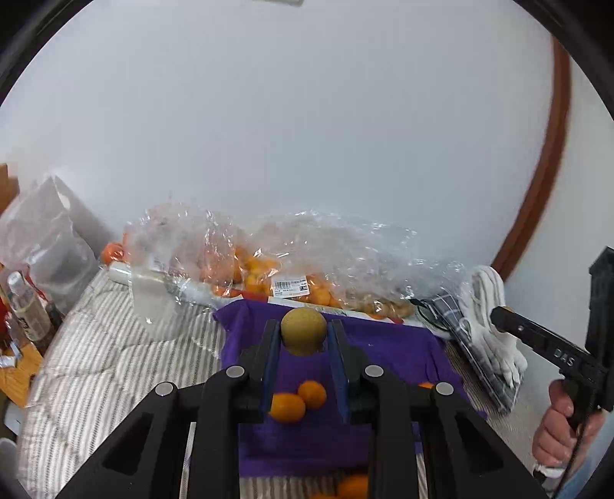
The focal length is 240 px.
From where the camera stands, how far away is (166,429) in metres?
0.049

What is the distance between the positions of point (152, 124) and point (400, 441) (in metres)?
0.458

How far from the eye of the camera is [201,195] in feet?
1.198

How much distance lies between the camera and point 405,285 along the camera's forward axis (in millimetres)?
396

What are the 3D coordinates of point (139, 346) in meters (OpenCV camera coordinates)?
(-0.191, 0.094, 0.216)

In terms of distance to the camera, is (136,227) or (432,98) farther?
(432,98)

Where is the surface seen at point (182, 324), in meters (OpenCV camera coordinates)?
(-0.154, 0.075, 0.268)

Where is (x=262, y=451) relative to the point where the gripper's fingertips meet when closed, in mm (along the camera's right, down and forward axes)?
(-36, 130, 29)

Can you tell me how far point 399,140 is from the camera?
0.353 m

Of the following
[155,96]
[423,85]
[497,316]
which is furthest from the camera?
[423,85]

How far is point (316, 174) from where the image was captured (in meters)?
0.375

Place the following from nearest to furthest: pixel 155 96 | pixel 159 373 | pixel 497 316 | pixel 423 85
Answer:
pixel 497 316 → pixel 159 373 → pixel 155 96 → pixel 423 85

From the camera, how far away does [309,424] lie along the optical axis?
20.9 cm

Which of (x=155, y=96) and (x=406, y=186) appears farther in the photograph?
(x=406, y=186)

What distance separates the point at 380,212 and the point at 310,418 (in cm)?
36.7

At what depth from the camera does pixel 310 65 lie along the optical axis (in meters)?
0.268

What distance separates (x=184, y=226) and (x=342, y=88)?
0.326 meters

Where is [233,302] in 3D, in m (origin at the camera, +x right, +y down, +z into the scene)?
(-0.088, 0.046, 0.286)

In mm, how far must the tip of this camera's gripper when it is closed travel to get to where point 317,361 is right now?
182

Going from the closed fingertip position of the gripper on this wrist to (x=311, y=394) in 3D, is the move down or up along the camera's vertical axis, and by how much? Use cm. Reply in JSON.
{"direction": "down", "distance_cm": 9.7}

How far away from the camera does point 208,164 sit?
33.9 cm

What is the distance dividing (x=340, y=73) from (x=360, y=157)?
0.154 meters

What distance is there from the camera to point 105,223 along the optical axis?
35.3 centimetres

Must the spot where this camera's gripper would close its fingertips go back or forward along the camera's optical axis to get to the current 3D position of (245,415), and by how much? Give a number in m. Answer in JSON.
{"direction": "back", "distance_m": 0.065}

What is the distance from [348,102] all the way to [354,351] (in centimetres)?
37.4

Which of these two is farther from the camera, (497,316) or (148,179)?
(148,179)

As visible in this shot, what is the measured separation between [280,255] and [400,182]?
0.261m
